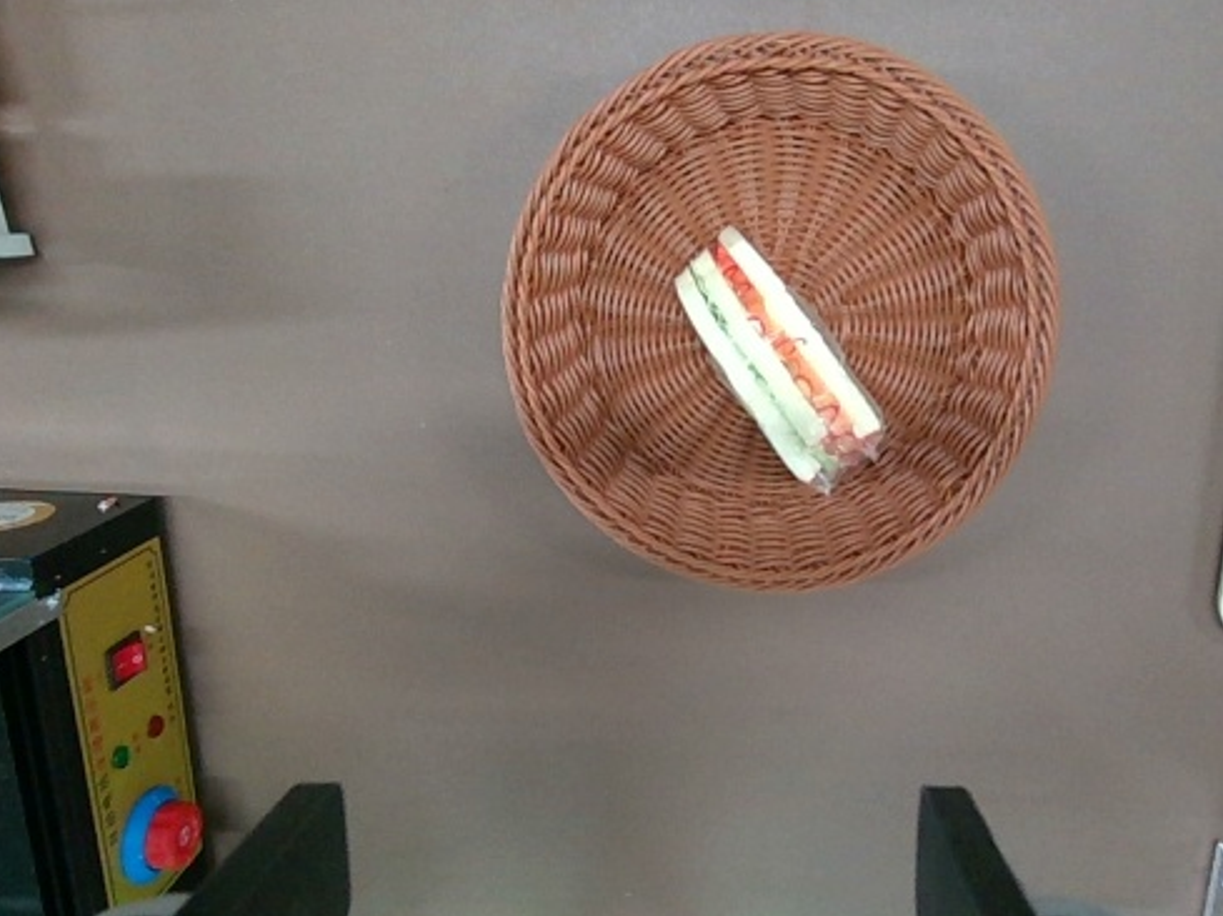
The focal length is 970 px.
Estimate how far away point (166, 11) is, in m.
0.530
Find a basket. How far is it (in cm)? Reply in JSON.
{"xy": [568, 301], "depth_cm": 54.3}
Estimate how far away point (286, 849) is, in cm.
12.7
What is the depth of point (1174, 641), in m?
0.612
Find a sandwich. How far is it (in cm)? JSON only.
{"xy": [779, 359], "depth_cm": 48.0}
